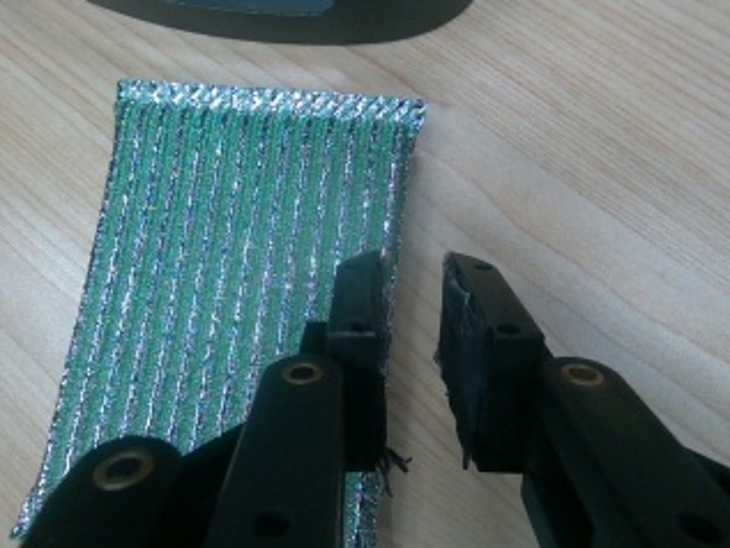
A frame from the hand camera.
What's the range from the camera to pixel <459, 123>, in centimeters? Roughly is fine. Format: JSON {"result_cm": 16}
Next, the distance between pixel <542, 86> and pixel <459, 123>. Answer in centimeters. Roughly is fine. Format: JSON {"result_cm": 3}
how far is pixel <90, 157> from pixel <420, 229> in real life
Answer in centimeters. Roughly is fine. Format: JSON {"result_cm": 11}
